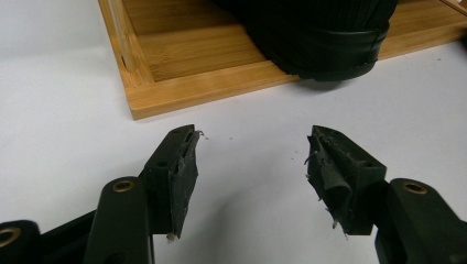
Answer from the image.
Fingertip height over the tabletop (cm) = 3.7
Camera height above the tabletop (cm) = 13.1
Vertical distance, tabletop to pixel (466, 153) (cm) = 0.0
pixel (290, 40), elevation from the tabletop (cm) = 3.4
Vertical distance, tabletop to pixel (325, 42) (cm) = 4.5
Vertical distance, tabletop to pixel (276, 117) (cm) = 0.0
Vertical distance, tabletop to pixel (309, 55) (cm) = 3.2
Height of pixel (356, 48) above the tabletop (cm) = 4.6
